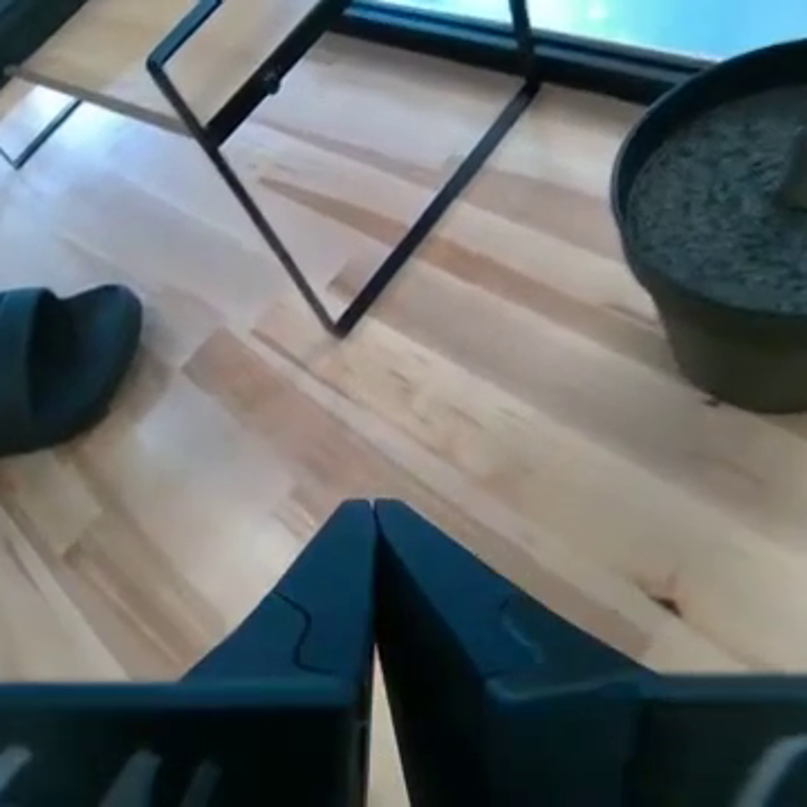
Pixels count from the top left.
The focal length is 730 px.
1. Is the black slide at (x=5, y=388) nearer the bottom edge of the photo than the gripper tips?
no
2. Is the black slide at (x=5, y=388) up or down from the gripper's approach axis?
down
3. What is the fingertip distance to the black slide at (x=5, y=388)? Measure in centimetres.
36.9
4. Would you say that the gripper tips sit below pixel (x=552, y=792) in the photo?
no
